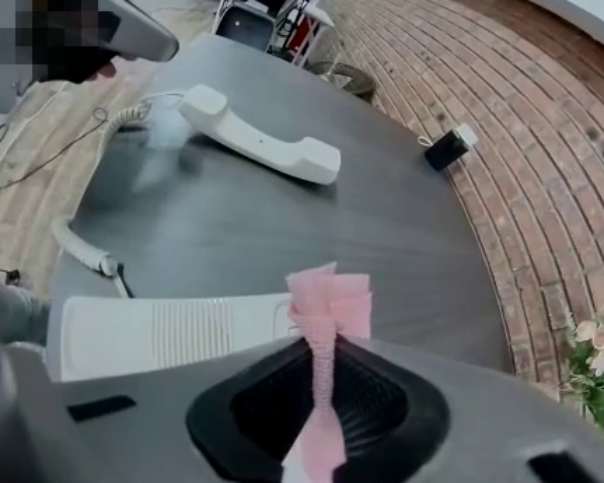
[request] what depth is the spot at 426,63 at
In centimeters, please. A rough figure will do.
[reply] About 67 cm.
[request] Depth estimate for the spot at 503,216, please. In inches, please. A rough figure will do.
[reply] Somewhere near 17 in.
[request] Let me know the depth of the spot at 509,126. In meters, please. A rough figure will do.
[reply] It's roughly 0.41 m from the lens.
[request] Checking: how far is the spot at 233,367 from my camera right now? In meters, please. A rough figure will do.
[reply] Maybe 0.07 m.
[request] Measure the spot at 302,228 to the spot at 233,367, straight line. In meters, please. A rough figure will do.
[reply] approx 0.18 m
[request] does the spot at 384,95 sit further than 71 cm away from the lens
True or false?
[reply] True
